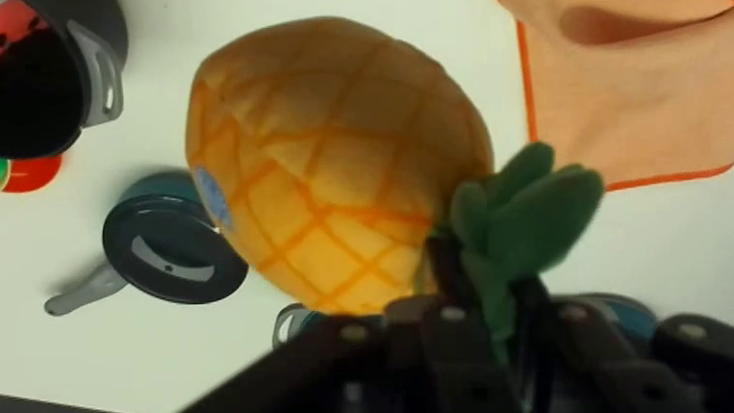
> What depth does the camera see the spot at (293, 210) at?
17.4 centimeters
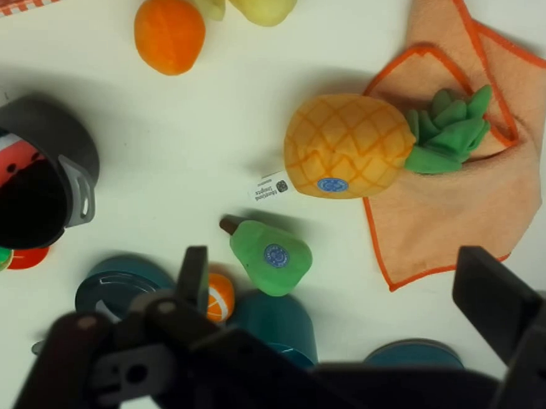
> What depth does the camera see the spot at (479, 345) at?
56.0 centimeters
